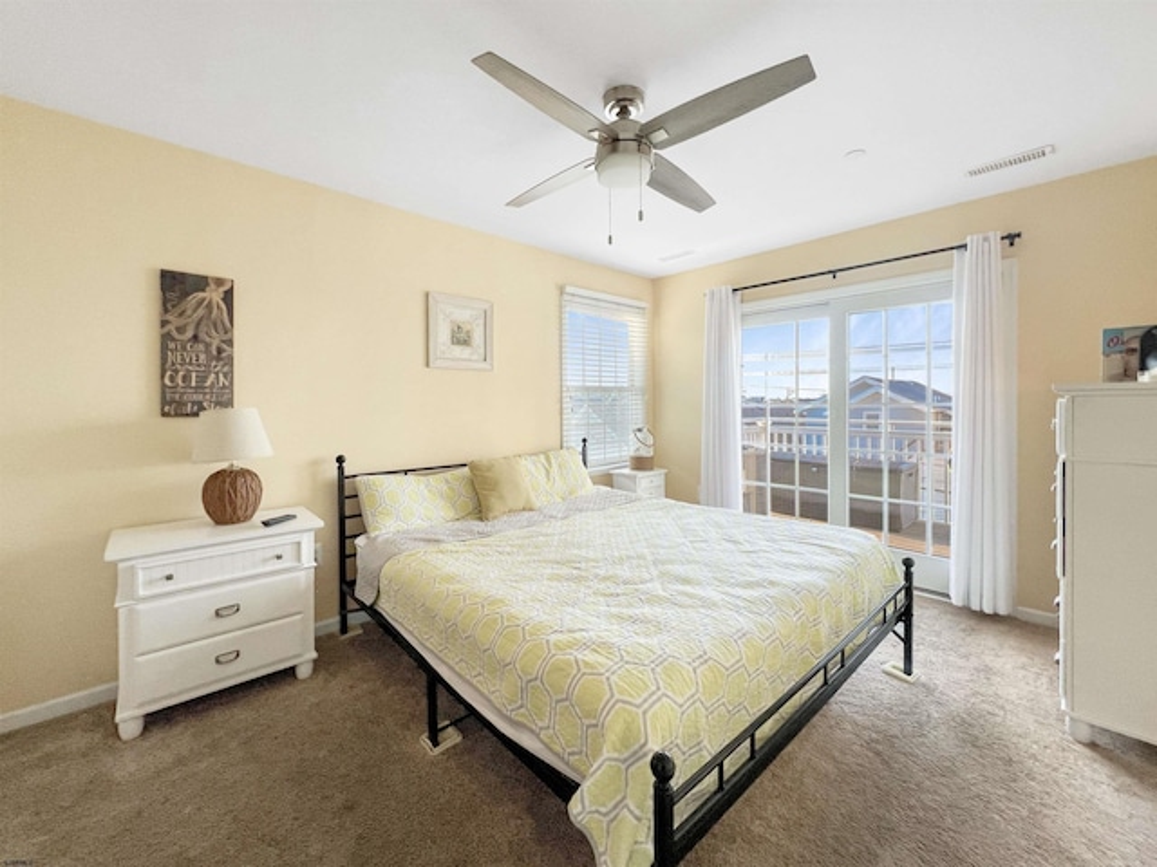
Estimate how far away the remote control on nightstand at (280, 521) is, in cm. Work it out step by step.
Edge pixels: (261, 525), (296, 515)
Physical span ~ 19.1 cm
Span in the image = sqrt((296 - 261)**2 + (525 - 515)**2) = 36 px
Focal length ~ 470 px
Depth = focal length * physical span / span in the image = 470 * 19.1 / 36 = 249.4 cm
